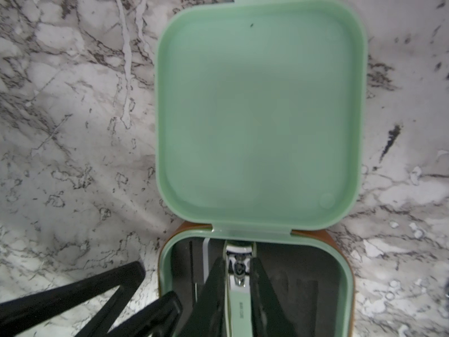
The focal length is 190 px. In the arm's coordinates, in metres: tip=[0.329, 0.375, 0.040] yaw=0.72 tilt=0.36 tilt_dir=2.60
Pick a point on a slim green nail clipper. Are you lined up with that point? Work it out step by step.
Slim green nail clipper: pixel (240, 309)
Going straight down, the gripper lands at: (241, 258)
Gap right in the image ≈ 0.000 m
Gap up in the image ≈ -0.030 m
Image right, in the arm's axes = (cos(yaw), sin(yaw)) = (cos(0.72), sin(0.72)) = (0.752, 0.659)
Image up, in the arm's axes = (-sin(yaw), cos(yaw)) = (-0.659, 0.752)
Move = gap right · image right + gap up · image up = 0.000 · (0.752, 0.659) + (-0.030) · (-0.659, 0.752) = (0.020, -0.023) m
New position = tip + move = (0.329, 0.375) + (0.020, -0.023) = (0.349, 0.352) m
Distance to move = √(0.020² + (-0.023)²) = 0.030 m
Lined up (within 0.02 m)? 0.030 ≥ 0.02, so no
